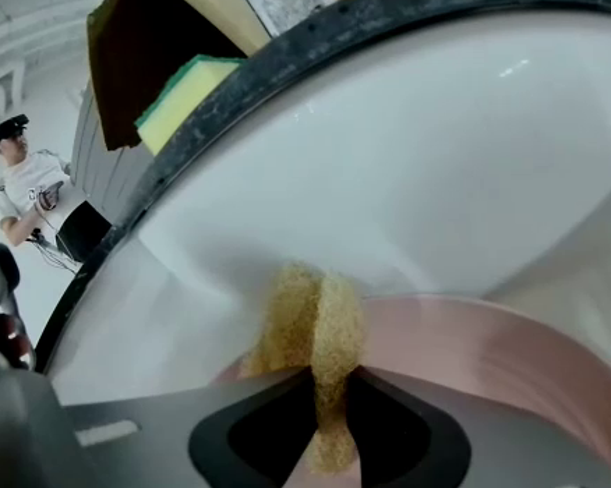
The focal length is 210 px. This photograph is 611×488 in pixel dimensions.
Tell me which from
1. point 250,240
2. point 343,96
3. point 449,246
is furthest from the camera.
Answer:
point 250,240

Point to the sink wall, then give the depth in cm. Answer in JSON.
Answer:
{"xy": [472, 162], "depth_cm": 6.1}

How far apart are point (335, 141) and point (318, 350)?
90mm

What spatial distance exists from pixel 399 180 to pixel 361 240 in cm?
3.6

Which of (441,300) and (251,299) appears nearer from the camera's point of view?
(441,300)

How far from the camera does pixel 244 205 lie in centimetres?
11.4

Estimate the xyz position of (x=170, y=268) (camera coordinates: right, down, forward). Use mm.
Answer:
(-130, 21, 188)

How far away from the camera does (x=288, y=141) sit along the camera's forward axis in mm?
84

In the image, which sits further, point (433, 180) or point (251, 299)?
point (251, 299)

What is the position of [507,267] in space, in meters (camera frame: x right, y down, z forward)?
(0.100, 0.010, 0.077)

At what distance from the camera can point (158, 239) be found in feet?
0.554

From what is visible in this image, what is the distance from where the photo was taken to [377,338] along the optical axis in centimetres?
11.4

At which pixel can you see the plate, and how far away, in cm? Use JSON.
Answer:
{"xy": [514, 361], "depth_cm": 6.1}

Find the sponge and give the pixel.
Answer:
(318, 326)

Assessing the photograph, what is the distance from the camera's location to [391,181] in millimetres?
79

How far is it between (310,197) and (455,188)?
6.2 centimetres

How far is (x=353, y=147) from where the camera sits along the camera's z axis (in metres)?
0.076

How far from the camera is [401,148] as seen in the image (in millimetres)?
70

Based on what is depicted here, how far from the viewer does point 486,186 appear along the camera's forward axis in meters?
0.064

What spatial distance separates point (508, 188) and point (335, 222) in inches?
3.04
